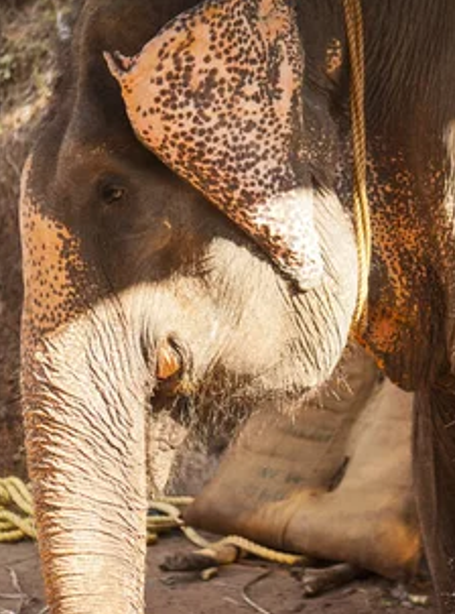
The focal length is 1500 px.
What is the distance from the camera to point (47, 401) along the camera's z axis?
2.59 meters

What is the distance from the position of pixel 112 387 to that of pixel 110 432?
0.08 meters

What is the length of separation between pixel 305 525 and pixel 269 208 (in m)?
3.39

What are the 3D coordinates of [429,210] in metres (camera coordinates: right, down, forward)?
(0.35, -0.17, 2.61)

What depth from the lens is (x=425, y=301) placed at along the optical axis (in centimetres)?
274

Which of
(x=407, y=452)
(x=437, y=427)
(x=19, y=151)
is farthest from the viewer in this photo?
(x=19, y=151)

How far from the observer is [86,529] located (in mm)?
2568

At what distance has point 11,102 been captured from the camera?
343 inches

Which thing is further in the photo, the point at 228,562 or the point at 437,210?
the point at 228,562

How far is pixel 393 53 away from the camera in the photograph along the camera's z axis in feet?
8.80

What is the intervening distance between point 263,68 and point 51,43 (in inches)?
249

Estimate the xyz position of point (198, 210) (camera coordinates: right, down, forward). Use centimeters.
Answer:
(-5, -17, 262)

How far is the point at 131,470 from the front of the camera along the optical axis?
103 inches

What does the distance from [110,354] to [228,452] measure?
12.9ft

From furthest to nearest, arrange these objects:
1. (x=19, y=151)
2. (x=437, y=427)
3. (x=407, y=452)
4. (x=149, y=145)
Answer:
(x=19, y=151) > (x=407, y=452) > (x=437, y=427) > (x=149, y=145)

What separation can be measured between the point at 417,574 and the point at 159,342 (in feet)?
9.79

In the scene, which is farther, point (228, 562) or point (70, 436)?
point (228, 562)

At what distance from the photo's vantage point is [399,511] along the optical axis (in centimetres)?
549

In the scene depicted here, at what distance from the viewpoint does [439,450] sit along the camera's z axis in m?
3.18

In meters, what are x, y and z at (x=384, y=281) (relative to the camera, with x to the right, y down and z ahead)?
(0.29, -0.05, 2.77)

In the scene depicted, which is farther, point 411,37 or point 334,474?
point 334,474

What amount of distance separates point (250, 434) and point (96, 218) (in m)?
3.87

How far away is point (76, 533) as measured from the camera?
2.57m
